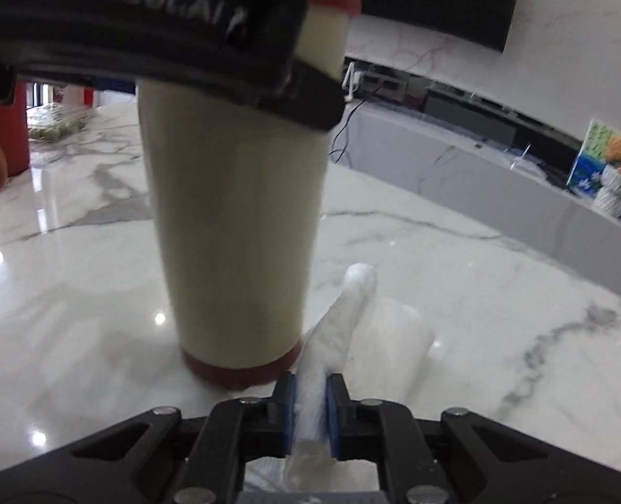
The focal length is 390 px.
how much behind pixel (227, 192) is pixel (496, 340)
About 4.8 inches.
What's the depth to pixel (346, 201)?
15.9 inches.
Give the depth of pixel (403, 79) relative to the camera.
57.3 inches from the camera.
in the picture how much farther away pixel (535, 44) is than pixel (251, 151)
About 39.4 inches further away.
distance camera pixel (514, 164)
47.6 inches or so.
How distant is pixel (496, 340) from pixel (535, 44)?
My estimate is 54.3 inches.
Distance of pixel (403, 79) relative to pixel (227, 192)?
They're about 60.6 inches apart.
